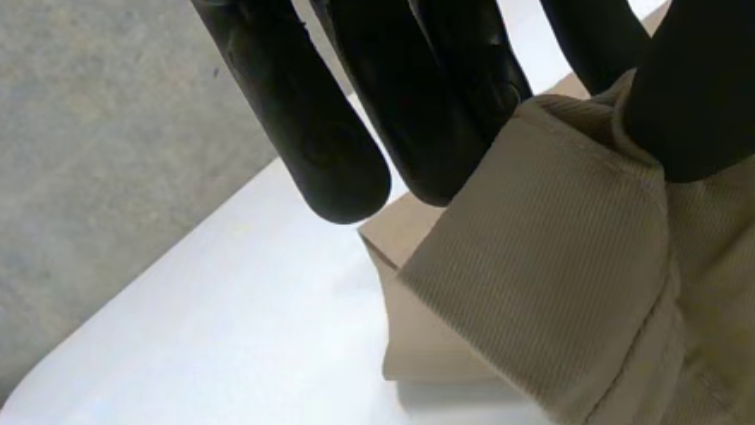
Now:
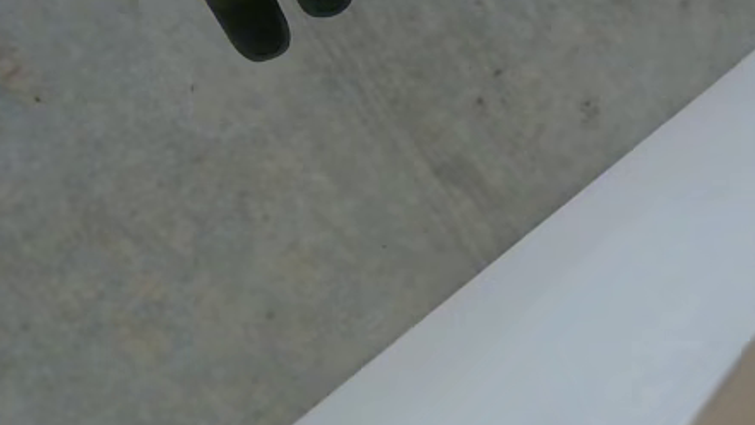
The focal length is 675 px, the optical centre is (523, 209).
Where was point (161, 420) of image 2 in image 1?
[119, 177]
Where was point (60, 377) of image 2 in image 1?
[3, 135]
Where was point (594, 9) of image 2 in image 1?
out of view
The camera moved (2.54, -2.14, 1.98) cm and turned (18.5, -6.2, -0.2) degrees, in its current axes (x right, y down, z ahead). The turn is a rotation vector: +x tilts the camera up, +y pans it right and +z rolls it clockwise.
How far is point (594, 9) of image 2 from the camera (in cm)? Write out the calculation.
In image 1: out of view, so can't triangulate
Estimated depth ≈ 80.7 cm
